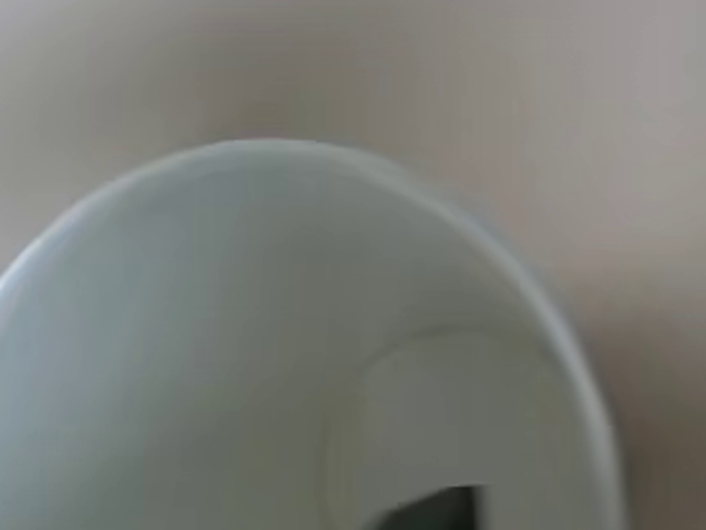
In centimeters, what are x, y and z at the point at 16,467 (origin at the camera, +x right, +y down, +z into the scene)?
(-3.6, 2.2, 11.5)

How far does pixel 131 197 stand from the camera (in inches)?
4.23

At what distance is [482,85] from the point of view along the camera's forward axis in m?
0.178

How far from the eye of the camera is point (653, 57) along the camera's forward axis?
0.545 feet

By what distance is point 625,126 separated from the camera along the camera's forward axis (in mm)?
167

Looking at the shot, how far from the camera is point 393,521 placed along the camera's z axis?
86 mm

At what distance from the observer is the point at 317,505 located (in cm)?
16.3

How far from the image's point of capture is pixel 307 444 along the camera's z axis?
6.37 inches

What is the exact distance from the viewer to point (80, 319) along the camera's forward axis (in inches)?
4.50

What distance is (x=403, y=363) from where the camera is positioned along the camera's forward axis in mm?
170
